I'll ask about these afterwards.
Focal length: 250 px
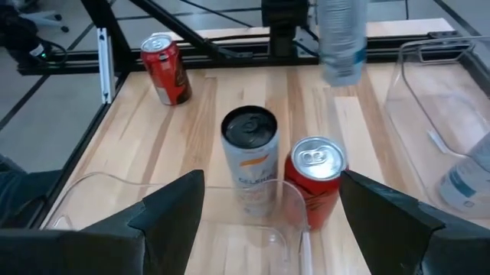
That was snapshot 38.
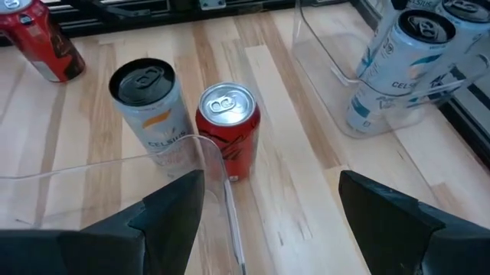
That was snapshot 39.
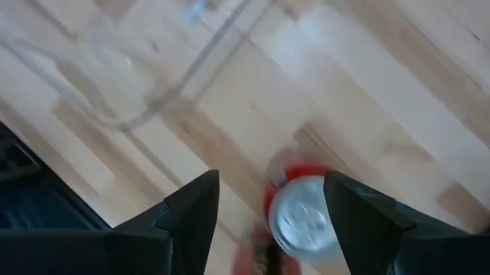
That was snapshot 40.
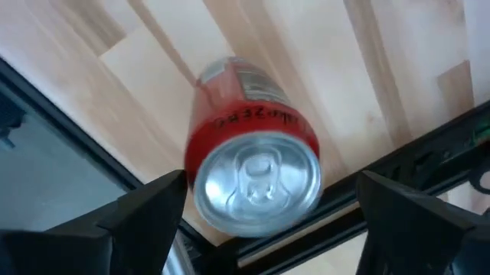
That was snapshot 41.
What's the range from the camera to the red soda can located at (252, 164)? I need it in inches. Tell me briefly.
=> Somewhere near 4.0 inches.
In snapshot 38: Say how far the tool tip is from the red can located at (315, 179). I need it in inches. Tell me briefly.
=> Looks like 5.4 inches.
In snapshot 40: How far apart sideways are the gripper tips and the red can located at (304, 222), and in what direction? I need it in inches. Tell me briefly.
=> Just about 0.9 inches to the right.
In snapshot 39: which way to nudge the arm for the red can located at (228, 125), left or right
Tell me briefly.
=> Left, as far as I can tell.
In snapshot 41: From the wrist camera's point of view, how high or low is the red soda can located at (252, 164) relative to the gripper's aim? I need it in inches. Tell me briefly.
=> 0.4 inches up in the tool frame.
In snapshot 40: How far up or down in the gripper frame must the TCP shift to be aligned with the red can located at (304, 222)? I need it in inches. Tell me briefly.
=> A correction of 1.9 inches down.
